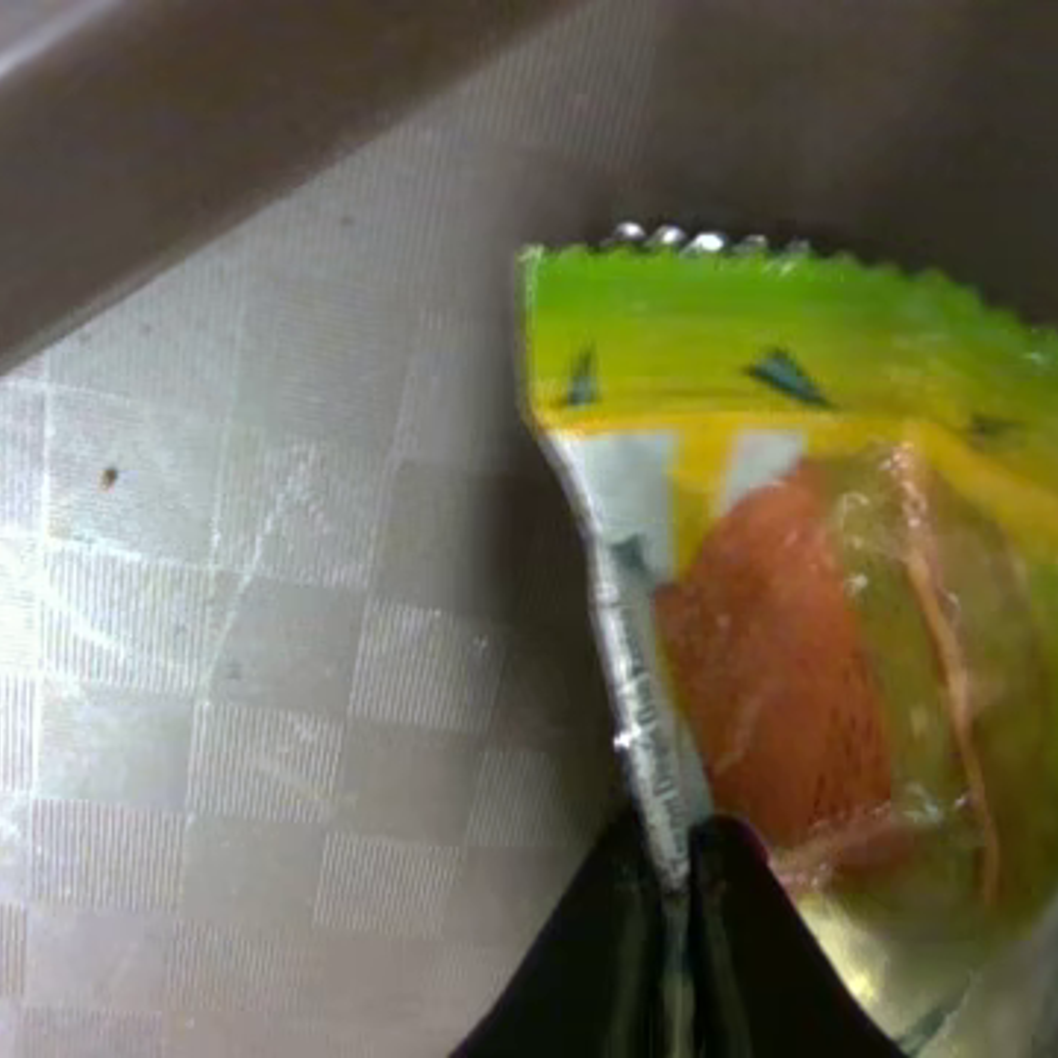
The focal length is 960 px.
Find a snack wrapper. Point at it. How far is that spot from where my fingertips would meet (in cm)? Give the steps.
Where the fingertips would meet: at (654, 868), depth ~ 9.5 cm
Snack wrapper: at (944, 556), depth ~ 8.4 cm
Forward = object depth - fingertip depth = 8.4 - 9.5 = -1.1 cm
Right of the fingertips ~ 2.6 cm
Down from the fingertips ~ -3.1 cm
Distance = sqrt(forward**2 + right**2 + down**2) = sqrt((-1.1)**2 + 2.6**2 + (-3.1)**2) = 4.2 cm
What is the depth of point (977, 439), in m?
0.080
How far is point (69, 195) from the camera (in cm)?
6.3
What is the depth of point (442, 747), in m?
0.087
